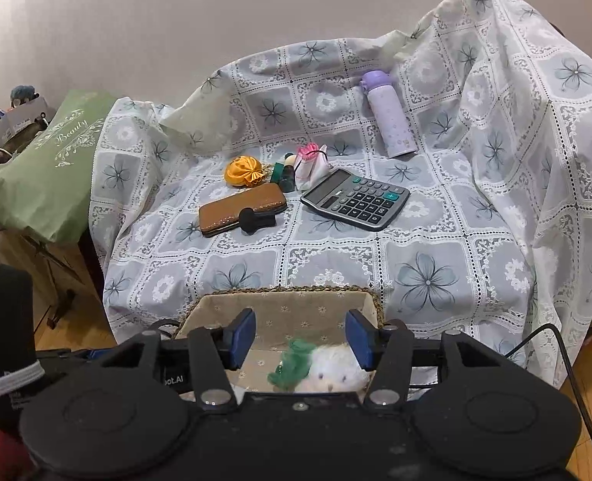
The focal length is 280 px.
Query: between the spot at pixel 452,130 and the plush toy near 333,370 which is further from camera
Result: The spot at pixel 452,130 is further away.
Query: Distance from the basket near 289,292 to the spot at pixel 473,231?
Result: 0.252 meters or so.
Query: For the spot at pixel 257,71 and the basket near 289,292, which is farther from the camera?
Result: Probably the spot at pixel 257,71.
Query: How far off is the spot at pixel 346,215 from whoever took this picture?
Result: Somewhere near 0.414 meters.
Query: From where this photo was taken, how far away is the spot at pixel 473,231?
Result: It's 0.328 meters away.
